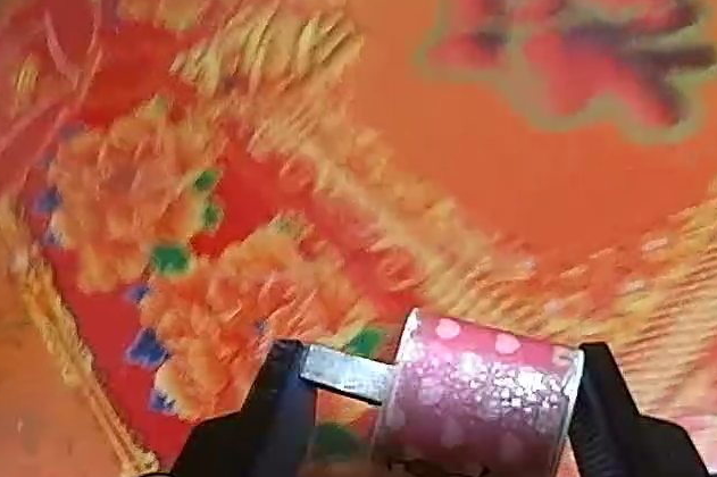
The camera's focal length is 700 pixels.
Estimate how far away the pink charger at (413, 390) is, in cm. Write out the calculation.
Physical size ~ 4.4 cm
Edge pixels: (303, 363), (567, 429)
Size in pixels = sqrt((567 - 303)**2 + (429 - 363)**2) = 272 px
Distance from the camera = focal length * physical size / size in pixels = 700 * 4.4 / 272 = 11.3 cm
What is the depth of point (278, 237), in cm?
26.2
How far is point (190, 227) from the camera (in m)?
0.27
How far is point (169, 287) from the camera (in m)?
0.26
